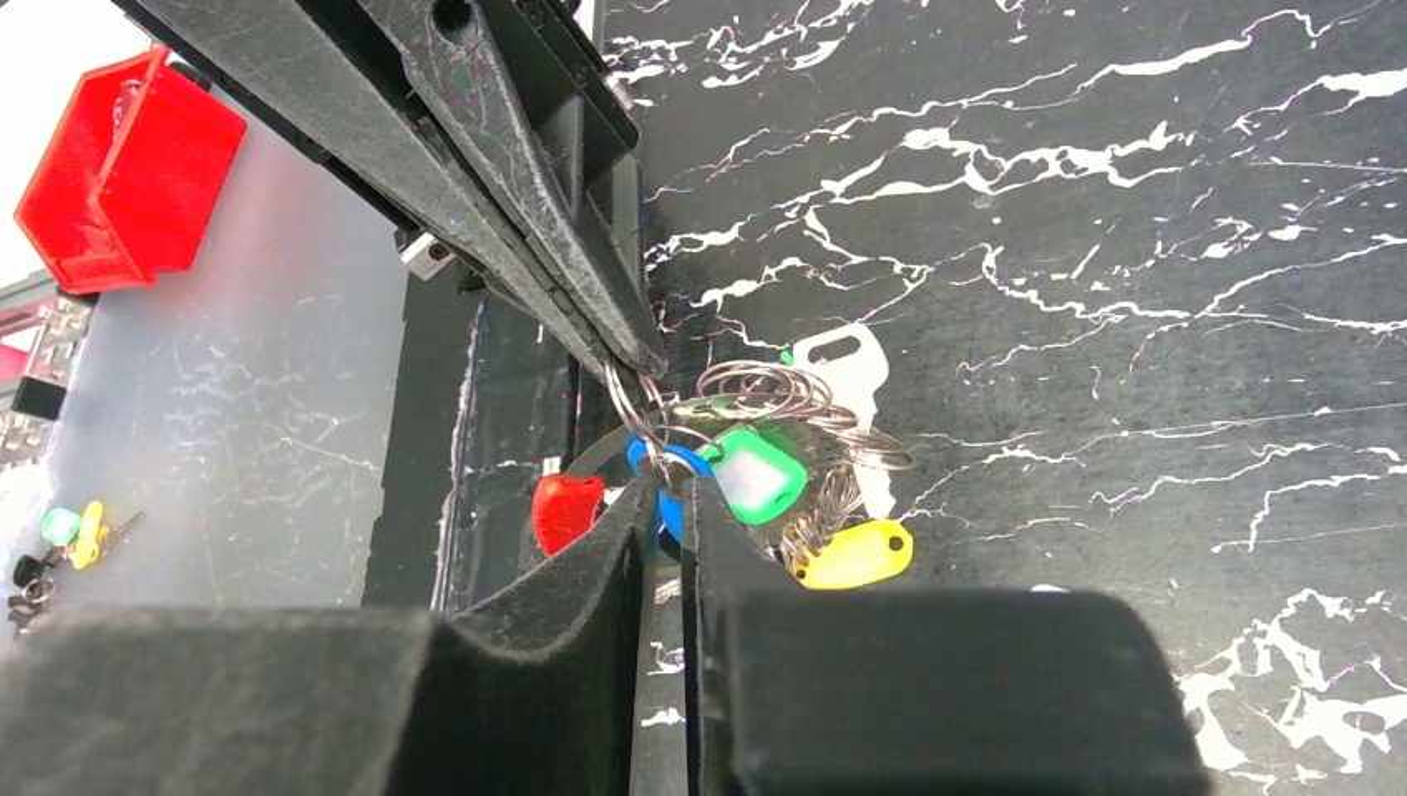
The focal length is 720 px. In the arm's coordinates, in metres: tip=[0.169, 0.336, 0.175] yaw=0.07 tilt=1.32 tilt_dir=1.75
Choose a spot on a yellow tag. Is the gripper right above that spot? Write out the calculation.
Yellow tag: pixel (866, 554)
Where the gripper would land: (840, 602)
Gap right in the picture ≈ 0.013 m
Gap up in the picture ≈ 0.016 m
Picture right, in the arm's axes = (cos(yaw), sin(yaw)) = (cos(0.07), sin(0.07)) = (0.998, 0.070)
Picture up, in the arm's axes = (-sin(yaw), cos(yaw)) = (-0.070, 0.998)
Move = gap right × picture right + gap up × picture up = 0.013 × (0.998, 0.070) + 0.016 × (-0.070, 0.998) = (0.012, 0.017) m
Goal = tip + move = (0.169, 0.336) + (0.012, 0.017) = (0.181, 0.353) m
Length of the move = √(0.012² + 0.017²) = 0.021 m
Lined up (within 0.02 m)? 0.021 ≥ 0.02, so no
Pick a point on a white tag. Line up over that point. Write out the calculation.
White tag: pixel (866, 365)
Where the gripper would land: (840, 602)
Gap right in the picture ≈ 0.021 m
Gap up in the picture ≈ 0.098 m
Picture right, in the arm's axes = (cos(yaw), sin(yaw)) = (cos(0.07), sin(0.07)) = (0.998, 0.070)
Picture up, in the arm's axes = (-sin(yaw), cos(yaw)) = (-0.070, 0.998)
Move = gap right × picture right + gap up × picture up = 0.021 × (0.998, 0.070) + 0.098 × (-0.070, 0.998) = (0.014, 0.099) m
Goal = tip + move = (0.169, 0.336) + (0.014, 0.099) = (0.183, 0.435) m
Length of the move = √(0.014² + 0.099²) = 0.100 m
Lined up already (within 0.02 m)? 0.100 ≥ 0.02, so no
